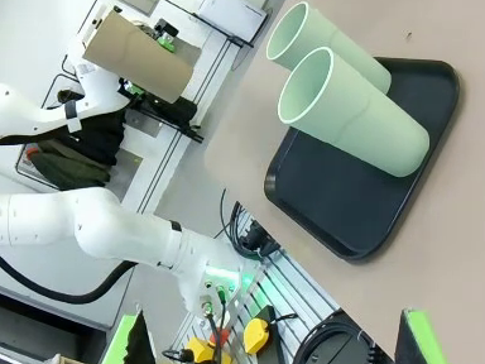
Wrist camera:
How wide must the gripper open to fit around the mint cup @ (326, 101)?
2.8 inches.
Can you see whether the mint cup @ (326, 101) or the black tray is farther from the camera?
The black tray.
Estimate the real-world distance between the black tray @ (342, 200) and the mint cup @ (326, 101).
8.1 inches.
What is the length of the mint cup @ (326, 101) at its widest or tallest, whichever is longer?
6.7 inches.
